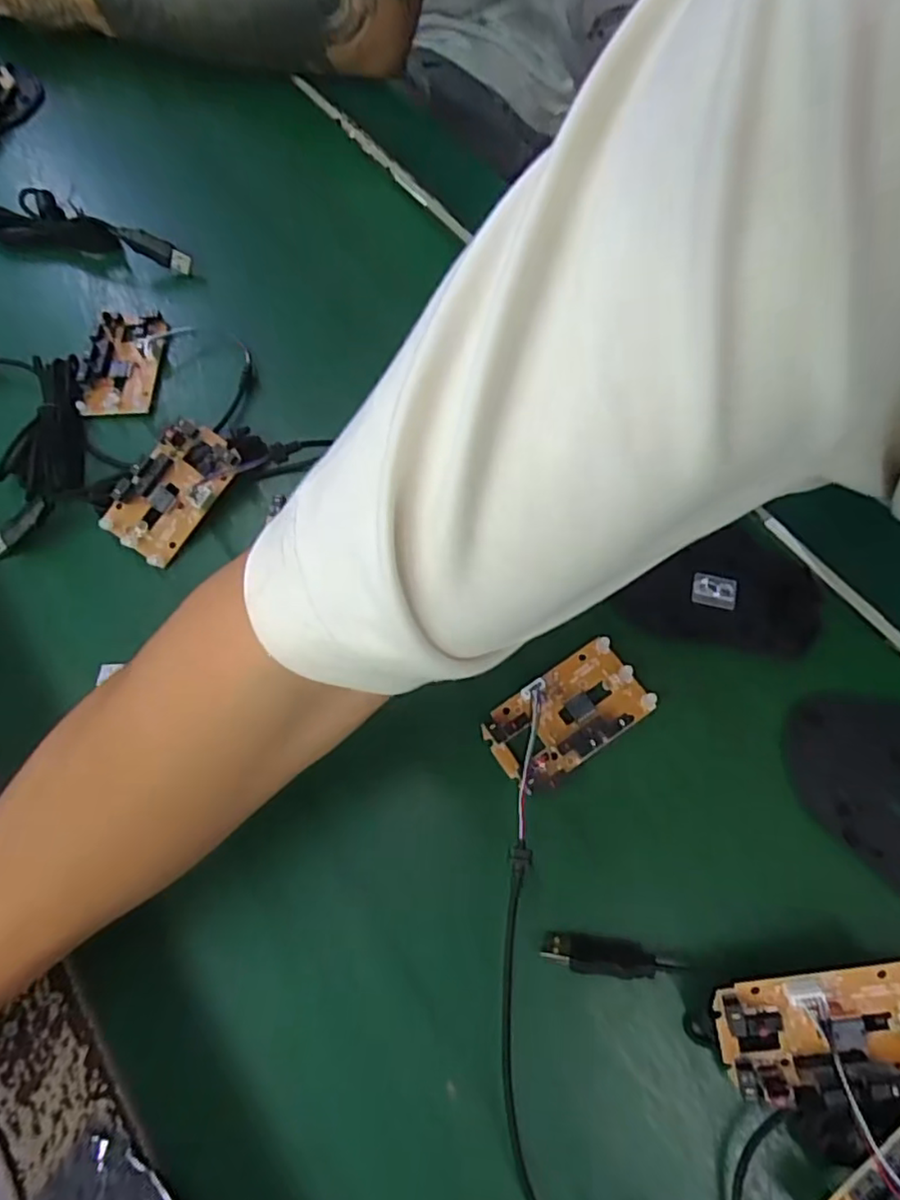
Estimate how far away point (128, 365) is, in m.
0.401
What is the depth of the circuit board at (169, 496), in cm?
35.8
